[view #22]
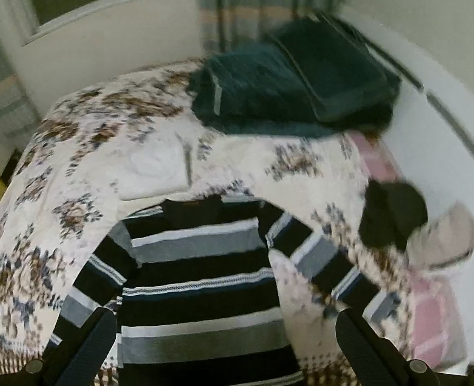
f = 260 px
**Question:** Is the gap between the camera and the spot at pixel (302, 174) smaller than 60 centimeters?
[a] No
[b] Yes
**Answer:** [a] No

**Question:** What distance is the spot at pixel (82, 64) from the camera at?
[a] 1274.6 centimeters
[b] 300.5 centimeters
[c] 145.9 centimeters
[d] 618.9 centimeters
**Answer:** [c] 145.9 centimeters

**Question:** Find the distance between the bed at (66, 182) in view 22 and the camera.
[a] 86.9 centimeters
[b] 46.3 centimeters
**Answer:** [a] 86.9 centimeters

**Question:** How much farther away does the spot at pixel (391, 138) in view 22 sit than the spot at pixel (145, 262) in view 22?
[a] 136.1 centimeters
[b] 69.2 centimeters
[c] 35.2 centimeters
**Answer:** [c] 35.2 centimeters

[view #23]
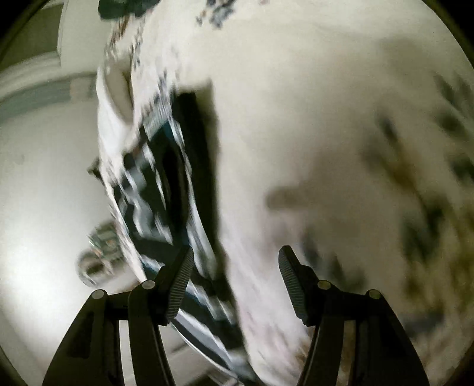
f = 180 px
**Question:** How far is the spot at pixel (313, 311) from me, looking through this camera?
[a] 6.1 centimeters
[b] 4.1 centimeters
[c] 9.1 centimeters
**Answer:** [a] 6.1 centimeters

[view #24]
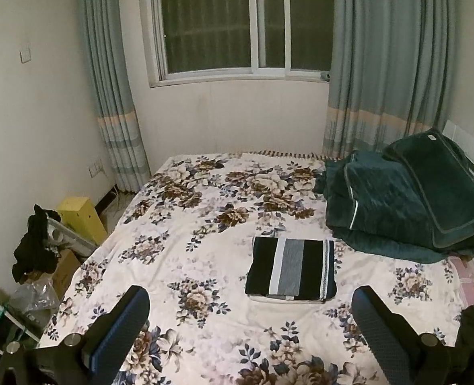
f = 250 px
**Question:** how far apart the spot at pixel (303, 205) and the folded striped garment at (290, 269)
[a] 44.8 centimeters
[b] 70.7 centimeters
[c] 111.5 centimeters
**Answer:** [a] 44.8 centimeters

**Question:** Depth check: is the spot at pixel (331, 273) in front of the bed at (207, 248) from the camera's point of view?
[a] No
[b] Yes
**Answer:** [b] Yes

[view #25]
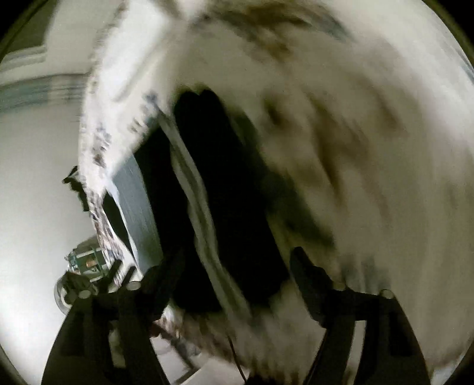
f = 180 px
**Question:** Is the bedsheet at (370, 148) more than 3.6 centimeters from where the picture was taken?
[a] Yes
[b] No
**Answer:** [a] Yes

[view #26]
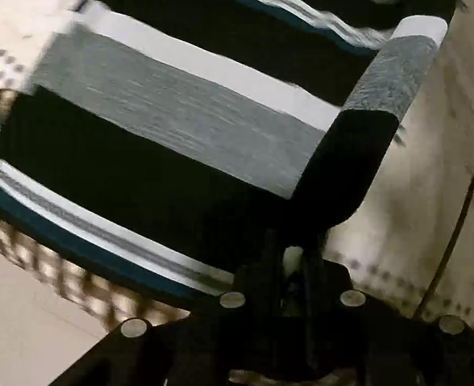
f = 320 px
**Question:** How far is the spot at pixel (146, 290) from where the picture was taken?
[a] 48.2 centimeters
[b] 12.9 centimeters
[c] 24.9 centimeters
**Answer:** [c] 24.9 centimeters

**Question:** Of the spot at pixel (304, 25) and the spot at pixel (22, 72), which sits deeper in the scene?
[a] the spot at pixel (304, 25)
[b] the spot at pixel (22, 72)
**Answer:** [a] the spot at pixel (304, 25)

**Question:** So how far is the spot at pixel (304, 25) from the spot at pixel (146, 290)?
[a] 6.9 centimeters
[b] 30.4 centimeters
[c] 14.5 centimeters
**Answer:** [b] 30.4 centimeters

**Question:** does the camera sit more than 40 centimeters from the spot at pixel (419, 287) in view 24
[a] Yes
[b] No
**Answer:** [a] Yes

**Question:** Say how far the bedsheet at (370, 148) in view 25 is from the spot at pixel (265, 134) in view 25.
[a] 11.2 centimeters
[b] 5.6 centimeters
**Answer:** [b] 5.6 centimeters

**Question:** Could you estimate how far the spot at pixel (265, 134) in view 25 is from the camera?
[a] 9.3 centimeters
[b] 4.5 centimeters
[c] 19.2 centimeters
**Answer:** [a] 9.3 centimeters

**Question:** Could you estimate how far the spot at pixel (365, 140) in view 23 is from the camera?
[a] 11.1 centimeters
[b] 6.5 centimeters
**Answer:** [b] 6.5 centimeters

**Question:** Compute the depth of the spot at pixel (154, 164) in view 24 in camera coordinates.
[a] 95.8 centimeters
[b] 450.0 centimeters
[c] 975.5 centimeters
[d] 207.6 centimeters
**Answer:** [d] 207.6 centimeters

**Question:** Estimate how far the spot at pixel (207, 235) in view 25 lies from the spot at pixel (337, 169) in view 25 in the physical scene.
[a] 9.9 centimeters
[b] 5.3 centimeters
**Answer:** [a] 9.9 centimeters

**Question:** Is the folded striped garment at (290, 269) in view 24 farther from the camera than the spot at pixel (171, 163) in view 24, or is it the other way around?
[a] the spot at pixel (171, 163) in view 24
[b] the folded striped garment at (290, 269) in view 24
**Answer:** [a] the spot at pixel (171, 163) in view 24

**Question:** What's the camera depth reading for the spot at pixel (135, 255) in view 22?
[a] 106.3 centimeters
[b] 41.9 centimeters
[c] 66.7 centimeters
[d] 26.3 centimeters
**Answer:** [c] 66.7 centimeters

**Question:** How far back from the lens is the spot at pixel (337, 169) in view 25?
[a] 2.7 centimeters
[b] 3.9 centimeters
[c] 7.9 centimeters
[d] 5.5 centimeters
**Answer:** [c] 7.9 centimeters

